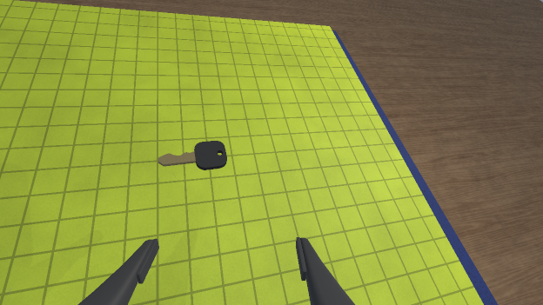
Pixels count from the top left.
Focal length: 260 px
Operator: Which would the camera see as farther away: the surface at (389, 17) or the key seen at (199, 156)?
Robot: The surface at (389, 17) is more distant.
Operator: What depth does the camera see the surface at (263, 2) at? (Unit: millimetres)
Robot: The camera is 1839 millimetres from the surface at (263, 2).
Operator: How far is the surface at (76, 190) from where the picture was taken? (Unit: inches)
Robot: Roughly 6 inches.
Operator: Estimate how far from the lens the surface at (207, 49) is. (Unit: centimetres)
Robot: Depth: 24 centimetres.
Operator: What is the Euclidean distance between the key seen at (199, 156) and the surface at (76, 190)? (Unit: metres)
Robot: They're about 0.07 metres apart.
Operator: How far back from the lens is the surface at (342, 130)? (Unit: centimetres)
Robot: Somewhere near 22 centimetres.
